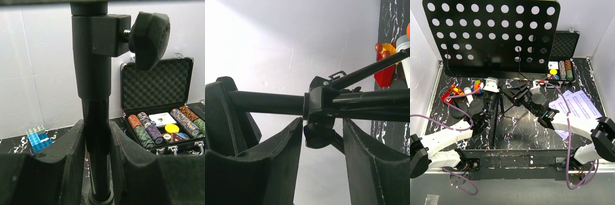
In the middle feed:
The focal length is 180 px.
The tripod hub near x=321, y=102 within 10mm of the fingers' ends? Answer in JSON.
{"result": false}

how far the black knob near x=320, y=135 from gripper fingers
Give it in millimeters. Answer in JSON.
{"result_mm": 12}

